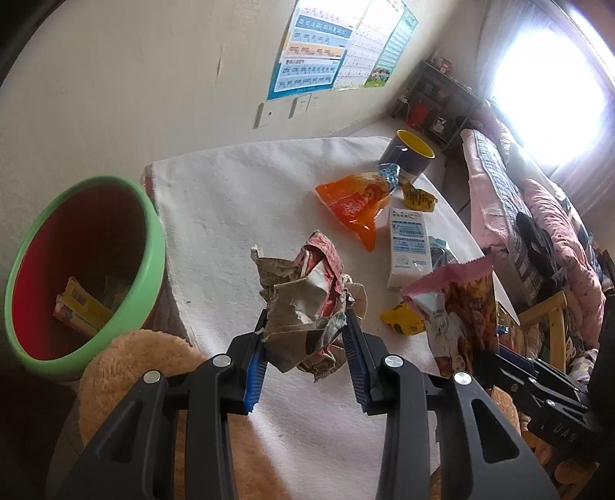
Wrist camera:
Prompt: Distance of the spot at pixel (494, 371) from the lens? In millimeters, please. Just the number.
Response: 106

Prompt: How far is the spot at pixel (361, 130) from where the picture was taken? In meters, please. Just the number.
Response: 1.477

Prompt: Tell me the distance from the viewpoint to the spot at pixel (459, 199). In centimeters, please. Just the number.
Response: 107.5

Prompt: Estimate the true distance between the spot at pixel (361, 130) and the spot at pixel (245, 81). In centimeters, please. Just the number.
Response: 126.2

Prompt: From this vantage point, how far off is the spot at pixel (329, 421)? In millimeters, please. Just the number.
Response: 182

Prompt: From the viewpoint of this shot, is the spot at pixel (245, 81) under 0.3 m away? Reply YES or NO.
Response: NO

